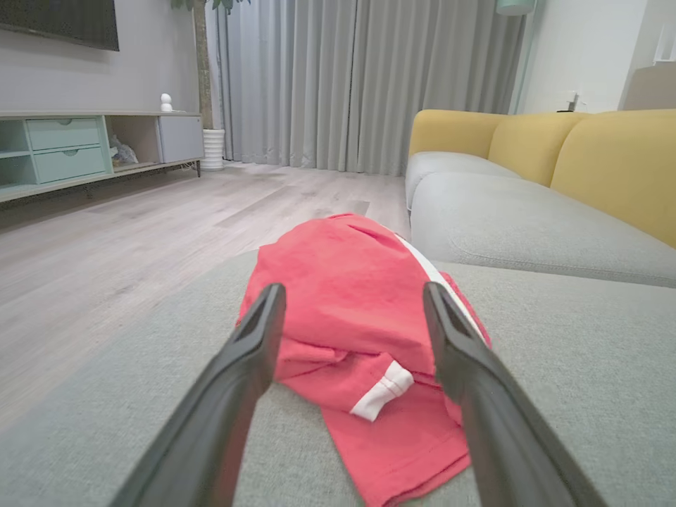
Check whether the distance from the camera to the garment at (354, 302) exceeds 460 millimetres. no
What is the direct line distance between the garment at (354, 302) and point (529, 24)? Measure in millimeters. No need to be exact. Estimated: 3766 millimetres.
Find the distance between point (508, 194) and the camera. Measure in millimeters. No need to be exact. I'd estimate 1068 millimetres.
